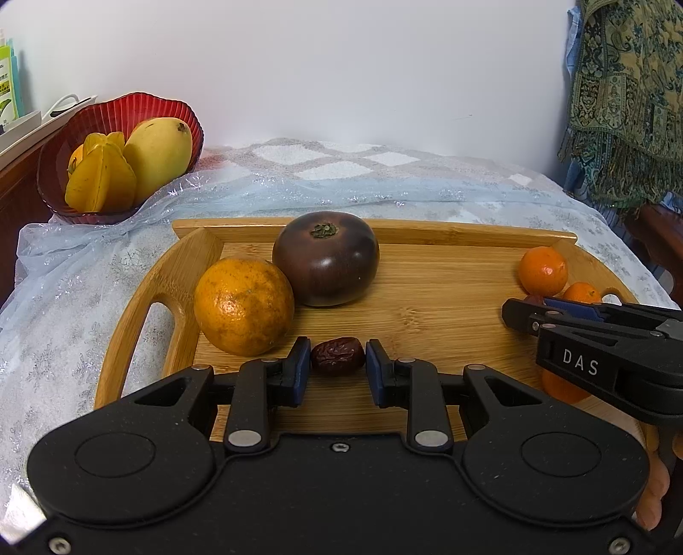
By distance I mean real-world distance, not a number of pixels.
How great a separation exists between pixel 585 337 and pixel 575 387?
0.044 metres

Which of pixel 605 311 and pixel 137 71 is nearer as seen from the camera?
pixel 605 311

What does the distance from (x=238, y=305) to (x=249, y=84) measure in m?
0.463

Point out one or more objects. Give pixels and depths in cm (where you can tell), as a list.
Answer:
- mango (158,154): 26.4 cm
- wooden tray (427,316): 20.3 cm
- red bowl (141,109): 33.4 cm
- patterned fabric (628,98)
- dried red date (337,362): 15.8 cm
- starfruit (100,177): 22.4 cm

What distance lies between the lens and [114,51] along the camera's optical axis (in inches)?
13.75

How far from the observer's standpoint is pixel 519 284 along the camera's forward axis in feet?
0.758

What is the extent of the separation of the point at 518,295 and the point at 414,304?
0.090 meters

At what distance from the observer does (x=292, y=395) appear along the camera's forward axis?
9.9 centimetres

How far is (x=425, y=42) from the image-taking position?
0.433 meters

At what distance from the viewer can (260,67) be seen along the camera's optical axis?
0.438m

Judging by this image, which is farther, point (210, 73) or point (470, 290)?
point (210, 73)

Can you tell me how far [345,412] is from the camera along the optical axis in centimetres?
15.2

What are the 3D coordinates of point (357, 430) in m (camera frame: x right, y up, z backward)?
(0.009, -0.081, -0.145)

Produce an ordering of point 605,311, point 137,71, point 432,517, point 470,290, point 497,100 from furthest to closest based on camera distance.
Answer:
point 497,100 > point 137,71 > point 470,290 > point 605,311 > point 432,517

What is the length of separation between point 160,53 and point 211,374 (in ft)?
1.833

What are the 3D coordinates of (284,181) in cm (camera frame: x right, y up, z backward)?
(-5.6, 9.0, -31.2)

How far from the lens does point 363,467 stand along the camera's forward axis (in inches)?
2.07

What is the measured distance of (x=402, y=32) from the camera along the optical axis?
1.378 ft
